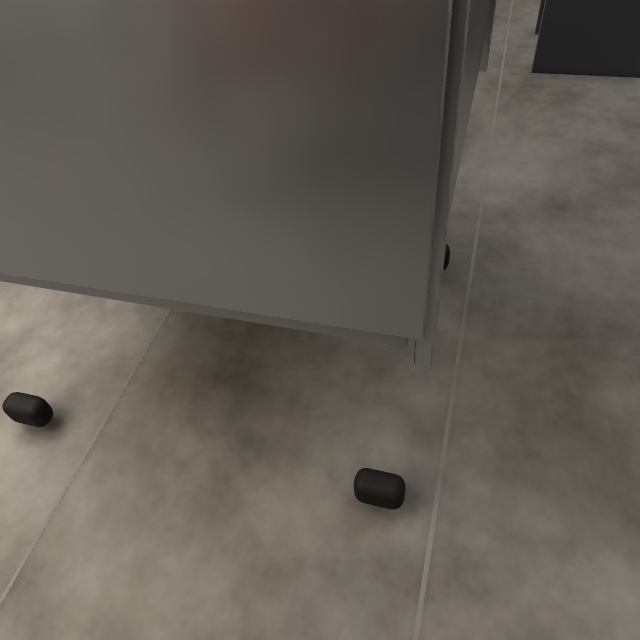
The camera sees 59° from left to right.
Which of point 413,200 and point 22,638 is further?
point 22,638

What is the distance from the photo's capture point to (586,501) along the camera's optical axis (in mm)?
1003

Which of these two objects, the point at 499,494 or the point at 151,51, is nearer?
the point at 151,51

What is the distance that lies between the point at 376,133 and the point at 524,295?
1016 millimetres

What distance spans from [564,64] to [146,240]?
6.082ft

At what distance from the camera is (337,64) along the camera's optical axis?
37.7 centimetres

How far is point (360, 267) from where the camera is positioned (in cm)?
51.8

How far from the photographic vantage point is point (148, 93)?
436 mm

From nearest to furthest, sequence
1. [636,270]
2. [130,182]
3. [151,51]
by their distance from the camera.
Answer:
[151,51], [130,182], [636,270]

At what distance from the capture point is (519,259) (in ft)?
4.586

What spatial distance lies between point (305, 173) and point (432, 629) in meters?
0.776

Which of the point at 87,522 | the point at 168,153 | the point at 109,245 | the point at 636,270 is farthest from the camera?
the point at 636,270

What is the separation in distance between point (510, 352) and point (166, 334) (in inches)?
31.00

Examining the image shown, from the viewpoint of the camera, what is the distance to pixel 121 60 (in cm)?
42.0

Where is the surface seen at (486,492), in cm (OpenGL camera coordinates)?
(30.3, -31.4, -102.9)

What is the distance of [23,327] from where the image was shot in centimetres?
140.0

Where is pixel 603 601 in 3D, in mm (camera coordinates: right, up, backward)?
(451, -448, -900)

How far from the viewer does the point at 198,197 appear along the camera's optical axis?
50.6 centimetres

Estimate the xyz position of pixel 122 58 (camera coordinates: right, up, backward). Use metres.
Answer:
(-0.146, 0.194, -0.418)

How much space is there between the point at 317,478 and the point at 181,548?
0.274 m

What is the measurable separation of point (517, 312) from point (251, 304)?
0.862 metres

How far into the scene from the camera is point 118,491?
109.5 cm

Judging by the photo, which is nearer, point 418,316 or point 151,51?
point 151,51
